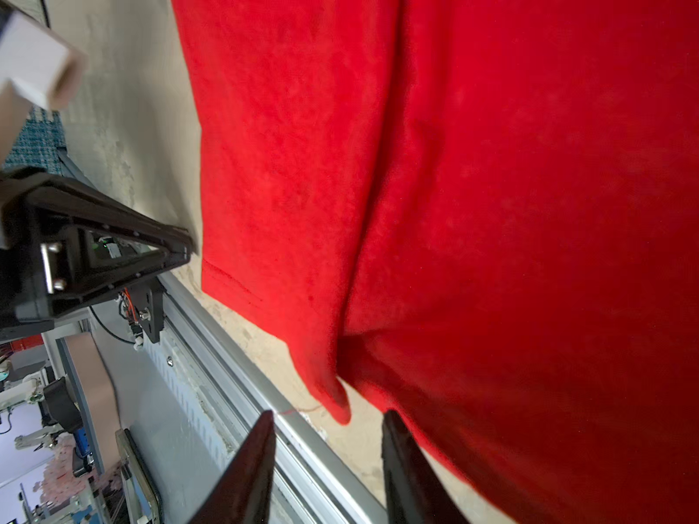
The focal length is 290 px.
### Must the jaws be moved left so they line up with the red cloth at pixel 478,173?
No

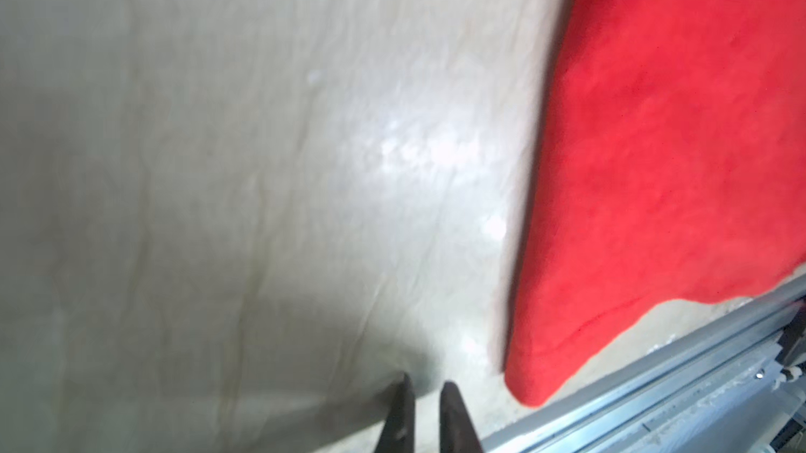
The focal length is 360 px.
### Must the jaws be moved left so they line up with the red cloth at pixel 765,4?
No

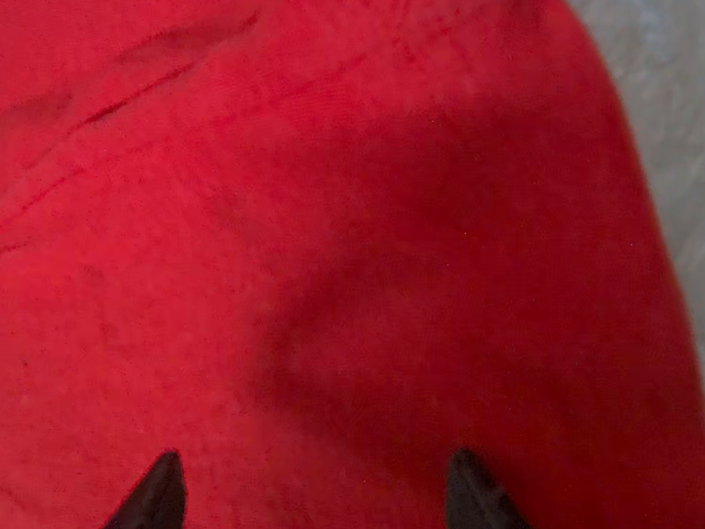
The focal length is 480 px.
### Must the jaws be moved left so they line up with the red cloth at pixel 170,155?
Yes

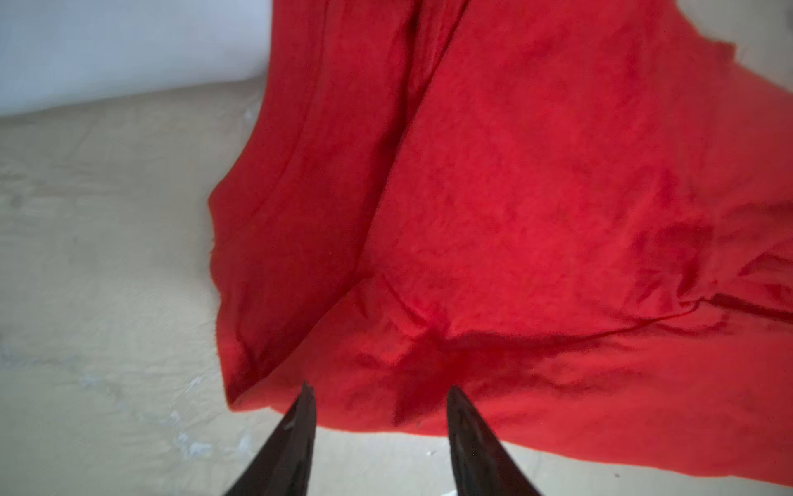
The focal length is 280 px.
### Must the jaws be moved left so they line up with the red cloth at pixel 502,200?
No

